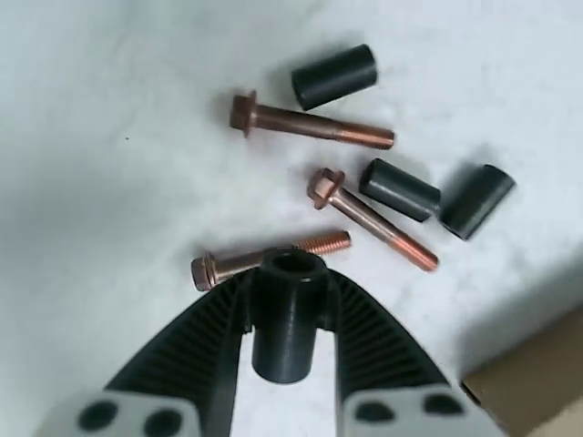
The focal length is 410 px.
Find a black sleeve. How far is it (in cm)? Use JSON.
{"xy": [289, 319], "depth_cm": 12.2}
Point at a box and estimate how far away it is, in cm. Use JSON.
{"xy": [533, 383], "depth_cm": 18.9}
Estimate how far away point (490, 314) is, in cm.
21.0
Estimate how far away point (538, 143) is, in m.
0.193
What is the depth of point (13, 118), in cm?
17.2
